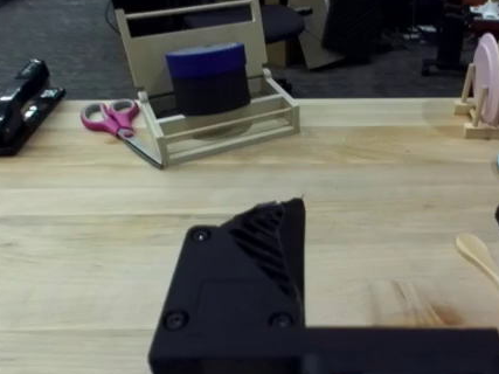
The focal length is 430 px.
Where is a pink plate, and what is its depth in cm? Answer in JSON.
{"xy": [487, 61], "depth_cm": 52.2}
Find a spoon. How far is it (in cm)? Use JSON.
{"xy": [471, 247], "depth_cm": 40.3}
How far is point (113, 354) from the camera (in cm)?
31.8
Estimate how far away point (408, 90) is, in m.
2.68
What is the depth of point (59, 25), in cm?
381.1
